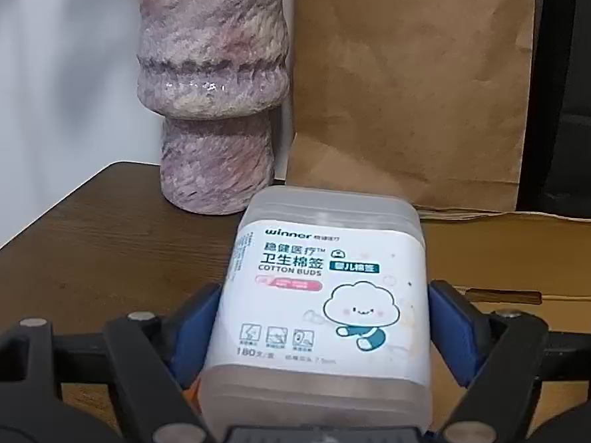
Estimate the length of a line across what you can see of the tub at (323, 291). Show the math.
Physical span: about 5.1 cm
Edges: (218, 311), (429, 308)
Span in the image = sqrt((429 - 218)^2 + (311 - 308)^2) = 211 px
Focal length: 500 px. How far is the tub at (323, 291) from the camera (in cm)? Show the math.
Distance = focal length * physical span / span in the image = 500 * 5.1 / 211 = 12.1 cm
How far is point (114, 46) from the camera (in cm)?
52.9
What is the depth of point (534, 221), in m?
0.32
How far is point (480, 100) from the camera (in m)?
0.40
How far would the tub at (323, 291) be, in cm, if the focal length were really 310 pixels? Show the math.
Distance = focal length * physical span / span in the image = 310 * 5.1 / 211 = 7.5 cm
